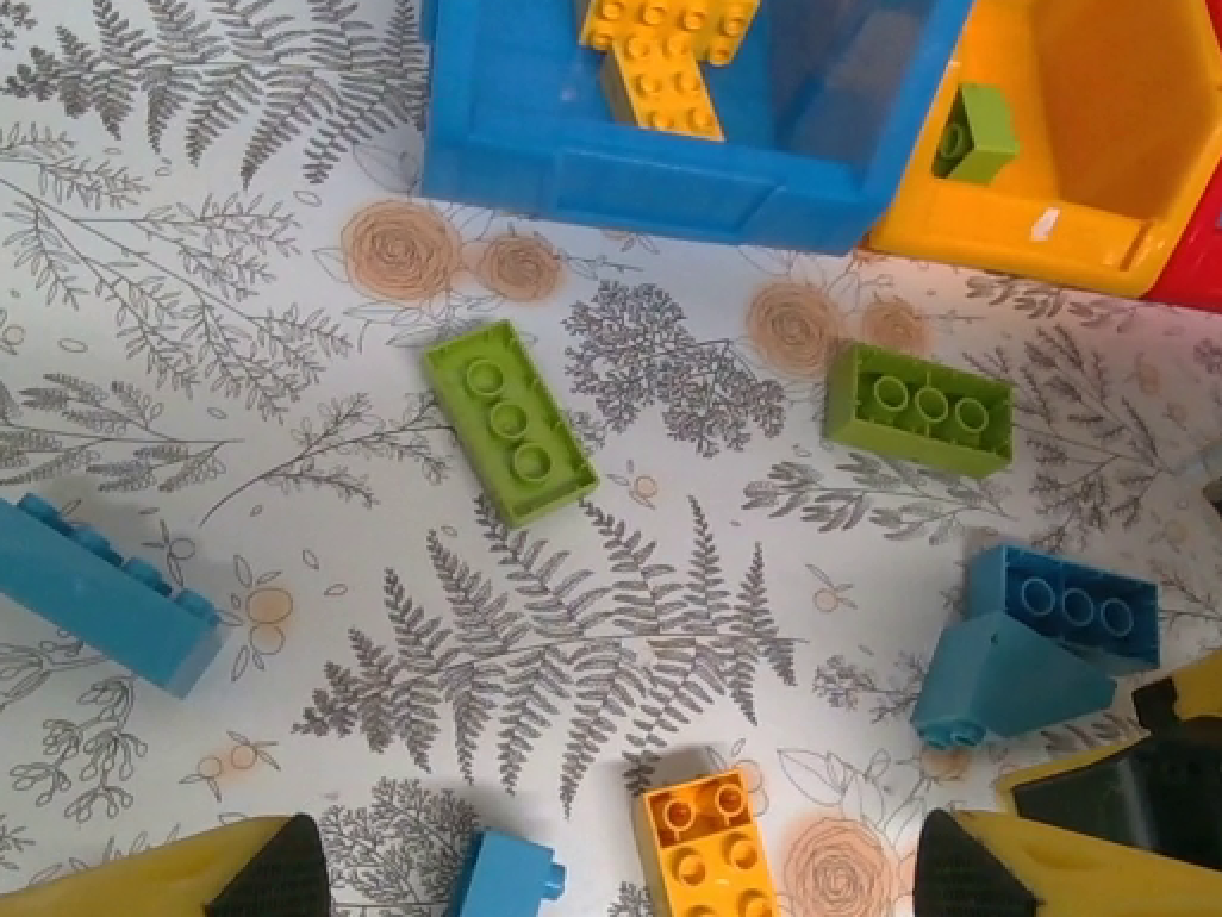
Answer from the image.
Question: Would shifting the lime-green brick at (980, 141) a little to the left in the picture bring it closer to the green brick at (525, 451) there?
Answer: yes

Question: To set a cup at the far right of the pair in the image, next to which object should it go, the green brick at (525, 451) or the lime-green brick at (980, 141)?
Answer: the lime-green brick

Question: Should the camera pan right to bring the yellow bin at (1096, 41) to the centre of the shot?
Answer: yes

